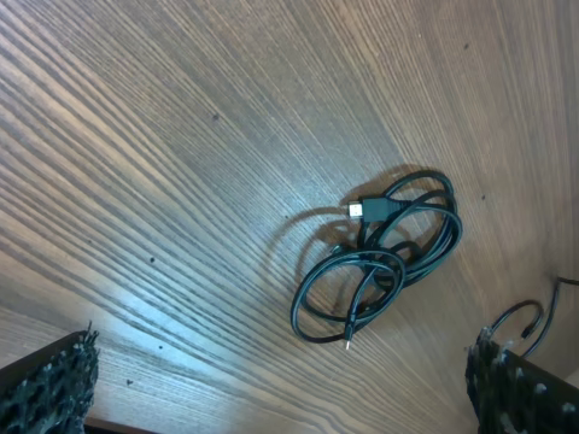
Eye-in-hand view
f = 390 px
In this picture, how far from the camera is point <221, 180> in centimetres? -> 26 cm.
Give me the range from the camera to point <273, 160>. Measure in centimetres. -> 27 cm.
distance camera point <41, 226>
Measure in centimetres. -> 23 cm.
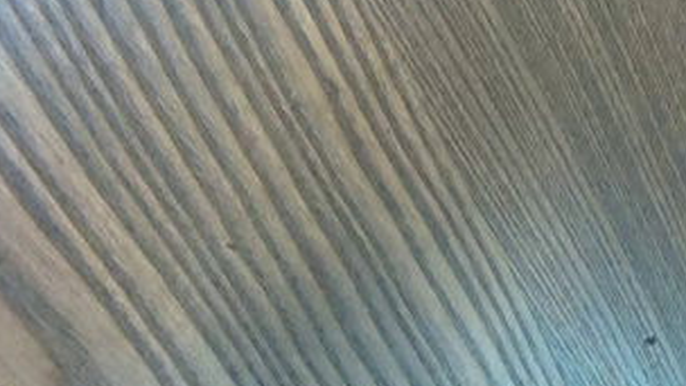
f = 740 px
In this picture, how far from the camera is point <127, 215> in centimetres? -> 21 cm.
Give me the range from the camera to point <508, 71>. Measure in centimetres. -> 20 cm.
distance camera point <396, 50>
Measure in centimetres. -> 19 cm.
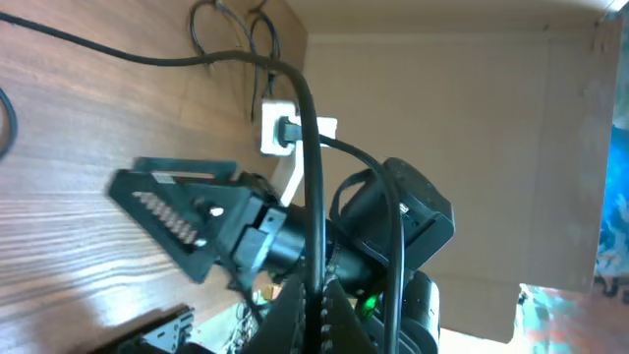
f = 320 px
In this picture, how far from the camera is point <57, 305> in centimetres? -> 40 cm.
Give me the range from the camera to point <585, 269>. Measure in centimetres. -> 70 cm.
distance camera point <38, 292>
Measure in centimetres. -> 38 cm.
